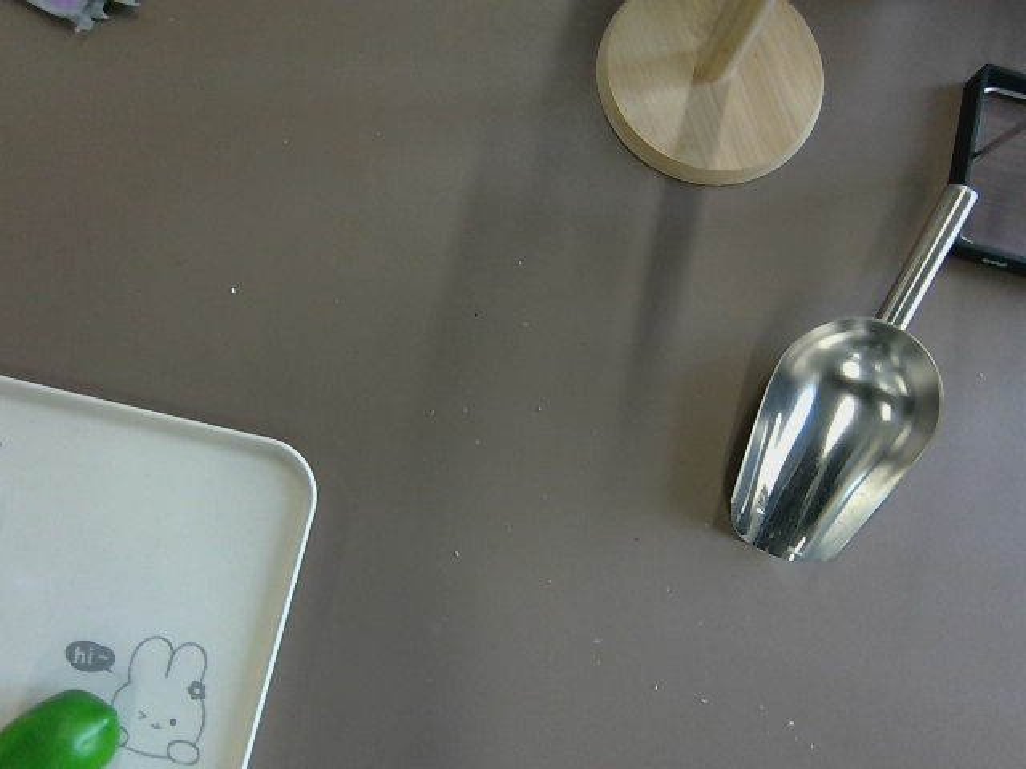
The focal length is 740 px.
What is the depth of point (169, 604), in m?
0.420
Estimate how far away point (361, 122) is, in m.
0.477
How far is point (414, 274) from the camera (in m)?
0.461
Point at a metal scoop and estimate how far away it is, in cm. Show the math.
Location: (850, 412)
Edges: (813, 330), (935, 425)
Size in the image = sqrt((935 - 813)^2 + (425 - 330)^2) = 155 px
True size: about 8.6 cm
Depth = focal length * true size / size in the image = 740 * 8.6 / 155 = 41.1 cm
